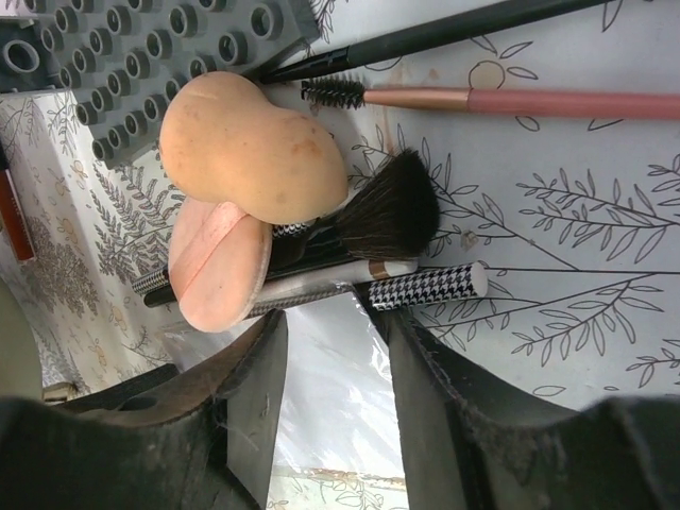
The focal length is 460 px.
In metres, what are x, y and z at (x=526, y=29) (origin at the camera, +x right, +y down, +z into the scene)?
(0.041, -0.050, 0.101)

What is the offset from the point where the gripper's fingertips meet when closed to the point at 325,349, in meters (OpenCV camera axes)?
(-0.005, 0.016, 0.029)

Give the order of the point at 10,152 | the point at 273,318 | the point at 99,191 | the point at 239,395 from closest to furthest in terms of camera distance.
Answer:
the point at 239,395, the point at 273,318, the point at 99,191, the point at 10,152

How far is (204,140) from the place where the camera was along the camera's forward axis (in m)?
0.12

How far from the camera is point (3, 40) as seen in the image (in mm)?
194

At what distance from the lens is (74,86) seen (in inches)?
7.56

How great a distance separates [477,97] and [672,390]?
0.09 metres

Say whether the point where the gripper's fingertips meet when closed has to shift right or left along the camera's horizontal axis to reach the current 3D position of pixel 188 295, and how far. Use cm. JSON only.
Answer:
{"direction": "left", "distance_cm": 5.5}

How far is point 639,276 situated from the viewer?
0.345 feet

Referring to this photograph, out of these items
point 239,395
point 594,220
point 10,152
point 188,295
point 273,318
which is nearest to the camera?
point 239,395

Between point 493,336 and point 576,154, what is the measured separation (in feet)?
0.18

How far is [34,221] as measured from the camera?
0.30 metres

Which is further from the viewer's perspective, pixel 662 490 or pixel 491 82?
pixel 491 82

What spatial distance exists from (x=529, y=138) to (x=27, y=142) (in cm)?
28.0

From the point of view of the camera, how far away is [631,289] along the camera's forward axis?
107 millimetres

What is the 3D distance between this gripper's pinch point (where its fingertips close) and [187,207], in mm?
73

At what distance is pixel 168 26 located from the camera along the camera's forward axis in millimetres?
150

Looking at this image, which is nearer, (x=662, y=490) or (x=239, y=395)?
(x=662, y=490)

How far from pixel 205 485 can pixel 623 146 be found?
10.2cm

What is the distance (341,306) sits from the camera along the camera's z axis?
16.5 centimetres

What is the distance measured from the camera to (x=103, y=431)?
1.62 inches

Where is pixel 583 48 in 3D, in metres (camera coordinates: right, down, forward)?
(0.051, -0.043, 0.096)

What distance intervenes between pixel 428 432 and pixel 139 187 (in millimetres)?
184

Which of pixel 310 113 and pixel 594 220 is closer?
pixel 594 220

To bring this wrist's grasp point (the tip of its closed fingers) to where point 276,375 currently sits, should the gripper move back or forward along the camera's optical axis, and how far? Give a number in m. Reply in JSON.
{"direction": "back", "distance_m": 0.028}

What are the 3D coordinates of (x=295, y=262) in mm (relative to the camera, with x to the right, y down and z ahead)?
(-15, 3, 159)

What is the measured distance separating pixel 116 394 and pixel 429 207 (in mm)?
181
